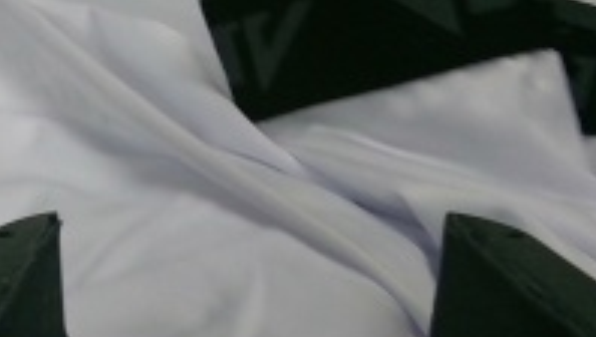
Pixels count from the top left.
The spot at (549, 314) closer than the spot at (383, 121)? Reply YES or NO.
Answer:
YES.
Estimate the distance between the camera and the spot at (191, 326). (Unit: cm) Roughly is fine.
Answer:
15 centimetres.
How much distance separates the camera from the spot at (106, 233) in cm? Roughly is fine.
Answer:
17 centimetres.
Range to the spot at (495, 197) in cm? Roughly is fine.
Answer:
18 centimetres.
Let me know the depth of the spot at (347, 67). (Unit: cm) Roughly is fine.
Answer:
18 centimetres.
